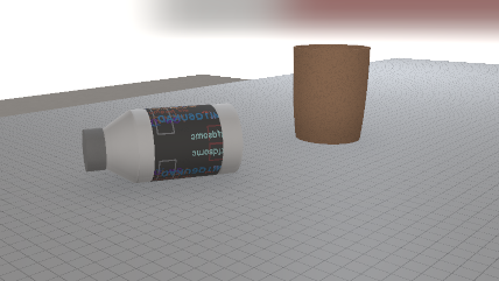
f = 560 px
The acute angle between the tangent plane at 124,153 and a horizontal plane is 88°.
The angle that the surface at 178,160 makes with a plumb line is 14°.
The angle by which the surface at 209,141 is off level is 78°.
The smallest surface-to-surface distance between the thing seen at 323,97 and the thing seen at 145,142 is 10.6 cm.
